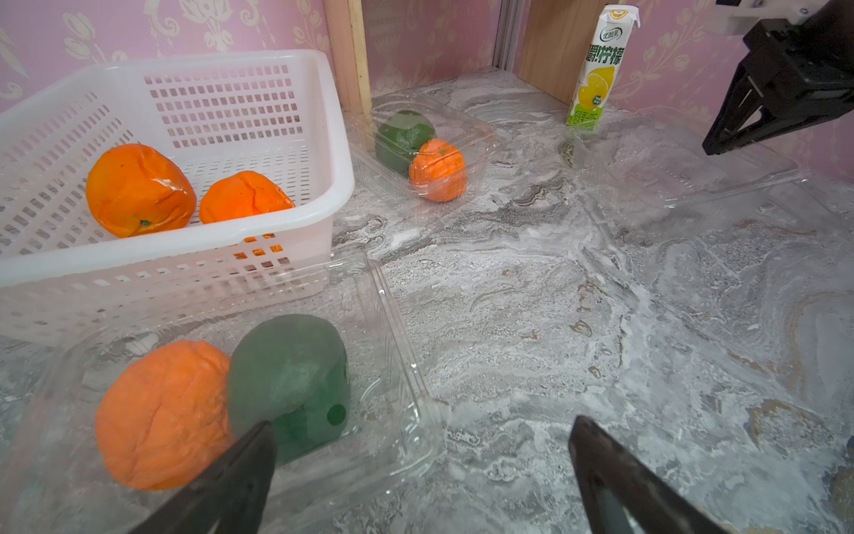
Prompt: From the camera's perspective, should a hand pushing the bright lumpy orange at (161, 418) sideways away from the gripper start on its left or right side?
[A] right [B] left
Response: A

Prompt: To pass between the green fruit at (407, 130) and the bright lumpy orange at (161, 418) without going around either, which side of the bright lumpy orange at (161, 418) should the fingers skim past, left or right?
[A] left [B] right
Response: B

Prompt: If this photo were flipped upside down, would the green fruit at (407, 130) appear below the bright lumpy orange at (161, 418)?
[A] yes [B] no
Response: A

